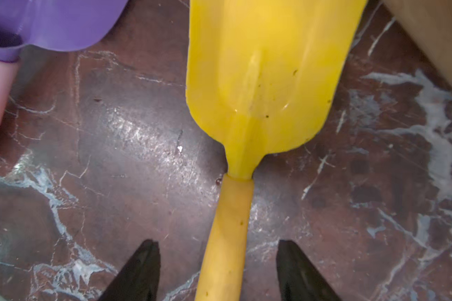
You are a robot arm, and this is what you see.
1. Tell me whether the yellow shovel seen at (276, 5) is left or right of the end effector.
Right
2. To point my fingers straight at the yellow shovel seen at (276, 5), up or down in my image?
Up
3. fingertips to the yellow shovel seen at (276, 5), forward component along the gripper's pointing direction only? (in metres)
About 0.052m
